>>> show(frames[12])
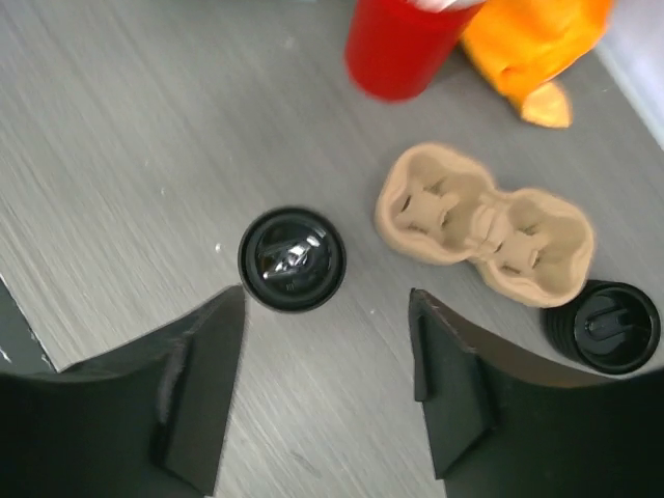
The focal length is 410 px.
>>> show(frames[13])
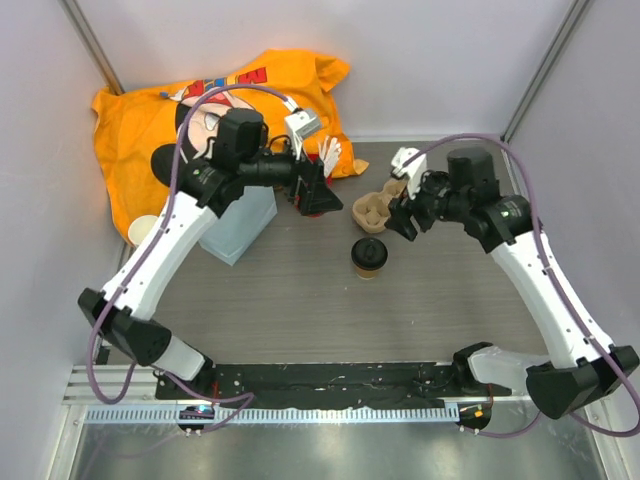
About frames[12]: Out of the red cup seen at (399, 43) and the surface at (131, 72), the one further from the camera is the surface at (131, 72).
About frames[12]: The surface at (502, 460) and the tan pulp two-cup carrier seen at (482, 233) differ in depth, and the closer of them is the surface at (502, 460).
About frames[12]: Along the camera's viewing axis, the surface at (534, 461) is 2.4 inches out.
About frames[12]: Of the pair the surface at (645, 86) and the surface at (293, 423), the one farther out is the surface at (645, 86).
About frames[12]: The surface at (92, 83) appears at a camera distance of 16.6 inches.
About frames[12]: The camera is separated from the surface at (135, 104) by 16.7 inches.
